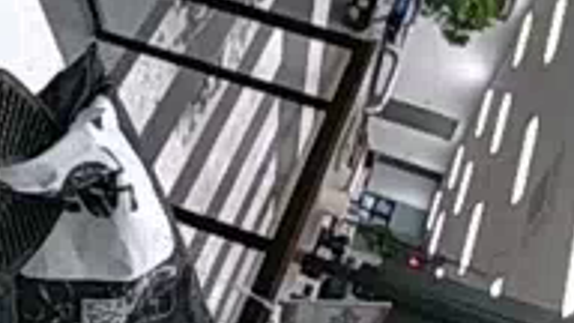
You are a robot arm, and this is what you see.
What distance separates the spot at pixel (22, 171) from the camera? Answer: 0.5 feet
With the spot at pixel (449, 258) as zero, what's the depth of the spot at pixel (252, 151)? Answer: -7.8 feet
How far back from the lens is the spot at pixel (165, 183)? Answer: 11.5 feet
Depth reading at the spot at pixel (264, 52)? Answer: 15.3 feet
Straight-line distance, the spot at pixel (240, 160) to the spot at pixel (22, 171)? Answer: 15.7 feet
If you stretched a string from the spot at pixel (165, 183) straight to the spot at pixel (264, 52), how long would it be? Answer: 5.1 feet
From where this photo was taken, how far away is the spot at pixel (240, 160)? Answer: 16.2 feet
